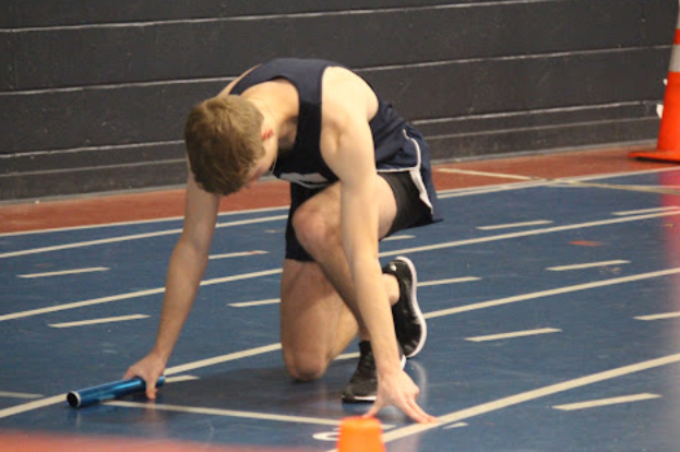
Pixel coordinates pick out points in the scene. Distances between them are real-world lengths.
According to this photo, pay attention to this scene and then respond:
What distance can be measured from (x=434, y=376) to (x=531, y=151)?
12979 millimetres

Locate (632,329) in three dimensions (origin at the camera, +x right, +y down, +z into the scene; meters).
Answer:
(1.10, 0.39, 11.14)

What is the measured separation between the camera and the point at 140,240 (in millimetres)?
15680

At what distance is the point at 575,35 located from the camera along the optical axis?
75.9 ft

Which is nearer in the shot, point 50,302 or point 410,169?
point 410,169

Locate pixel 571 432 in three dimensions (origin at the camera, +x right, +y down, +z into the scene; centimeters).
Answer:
(66, 59, 845)

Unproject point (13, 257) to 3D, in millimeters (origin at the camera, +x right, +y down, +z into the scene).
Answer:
(-1627, 155, 14773)

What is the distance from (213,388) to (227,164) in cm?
203

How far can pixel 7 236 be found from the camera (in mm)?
16078

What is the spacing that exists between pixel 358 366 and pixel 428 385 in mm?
278

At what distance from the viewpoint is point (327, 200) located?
9.45 metres

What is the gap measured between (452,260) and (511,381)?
14.9 ft

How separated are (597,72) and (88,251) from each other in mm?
9166

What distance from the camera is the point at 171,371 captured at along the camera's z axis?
10.3 meters

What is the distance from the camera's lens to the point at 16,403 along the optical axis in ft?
31.0

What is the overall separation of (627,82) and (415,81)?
2722 mm

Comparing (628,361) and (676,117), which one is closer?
(628,361)

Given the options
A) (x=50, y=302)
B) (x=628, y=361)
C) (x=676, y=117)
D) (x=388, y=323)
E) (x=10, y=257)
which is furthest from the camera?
(x=676, y=117)

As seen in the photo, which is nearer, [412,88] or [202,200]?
[202,200]

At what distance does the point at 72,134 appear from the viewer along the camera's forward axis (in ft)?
62.3

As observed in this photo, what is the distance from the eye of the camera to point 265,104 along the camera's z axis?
8.59 m

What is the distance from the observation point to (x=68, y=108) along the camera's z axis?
18.9m

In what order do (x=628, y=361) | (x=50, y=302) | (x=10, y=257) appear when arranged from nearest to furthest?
(x=628, y=361) < (x=50, y=302) < (x=10, y=257)
